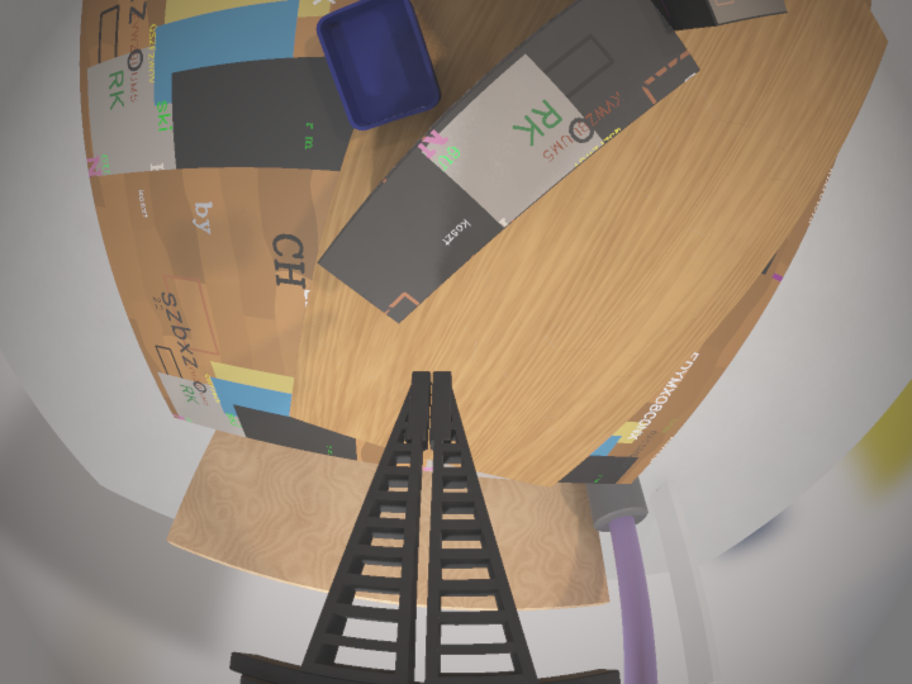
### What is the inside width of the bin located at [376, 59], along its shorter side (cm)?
4.8cm

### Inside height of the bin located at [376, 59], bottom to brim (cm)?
1.9cm

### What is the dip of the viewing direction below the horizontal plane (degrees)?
51 degrees

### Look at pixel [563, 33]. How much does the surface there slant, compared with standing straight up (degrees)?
90 degrees

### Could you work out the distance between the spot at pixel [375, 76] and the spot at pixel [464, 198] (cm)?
12.3cm

